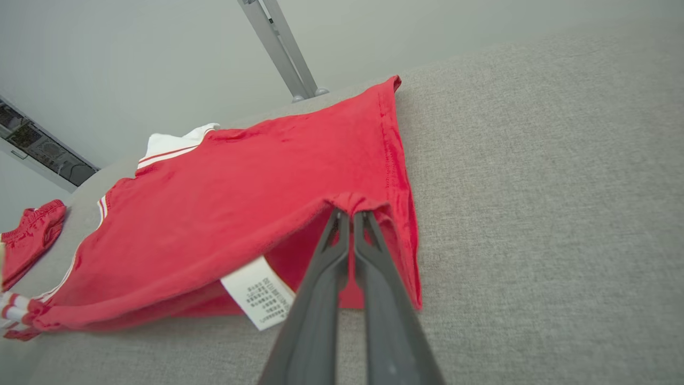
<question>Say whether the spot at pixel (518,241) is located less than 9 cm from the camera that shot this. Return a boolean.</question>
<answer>False</answer>
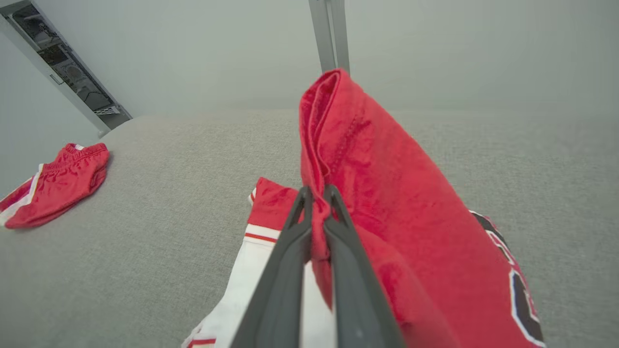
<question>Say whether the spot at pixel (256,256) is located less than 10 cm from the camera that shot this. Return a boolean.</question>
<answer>False</answer>
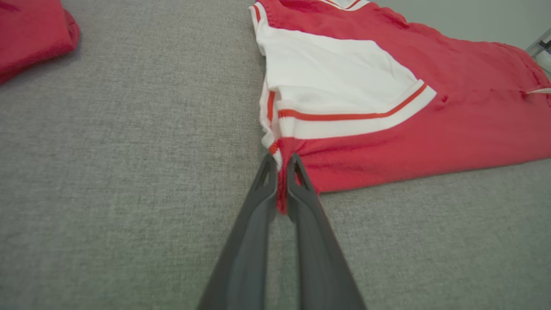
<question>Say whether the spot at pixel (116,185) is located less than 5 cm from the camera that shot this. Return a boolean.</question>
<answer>False</answer>
